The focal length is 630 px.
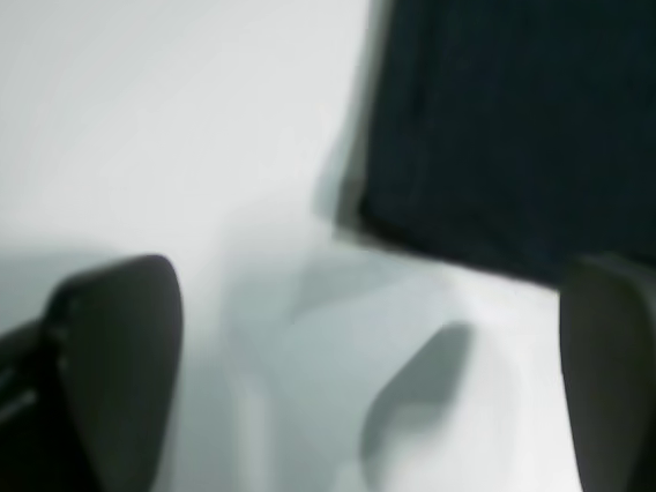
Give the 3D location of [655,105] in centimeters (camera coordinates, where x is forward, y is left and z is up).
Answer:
(16.0, -8.5, 3.6)

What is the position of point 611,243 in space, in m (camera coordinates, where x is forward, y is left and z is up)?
(0.148, -0.069, 0.001)

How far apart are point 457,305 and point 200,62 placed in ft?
0.251

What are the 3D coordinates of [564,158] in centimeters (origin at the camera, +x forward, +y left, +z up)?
(15.2, -5.8, 2.1)

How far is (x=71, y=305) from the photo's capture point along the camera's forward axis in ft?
0.256

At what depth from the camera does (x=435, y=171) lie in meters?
0.145

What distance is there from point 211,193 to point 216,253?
1.3 centimetres

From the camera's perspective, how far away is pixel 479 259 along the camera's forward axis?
141mm

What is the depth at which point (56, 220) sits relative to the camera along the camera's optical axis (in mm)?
130

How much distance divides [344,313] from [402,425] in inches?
1.05

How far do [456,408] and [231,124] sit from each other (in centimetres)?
7.7

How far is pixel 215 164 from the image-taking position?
0.448ft

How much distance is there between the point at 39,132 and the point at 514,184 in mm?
103

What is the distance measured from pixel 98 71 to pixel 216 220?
39 millimetres

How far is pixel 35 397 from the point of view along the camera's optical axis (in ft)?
0.245

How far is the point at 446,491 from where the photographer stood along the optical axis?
0.410ft

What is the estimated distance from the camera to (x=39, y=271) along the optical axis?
0.127 metres

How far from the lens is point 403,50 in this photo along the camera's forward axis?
0.492ft
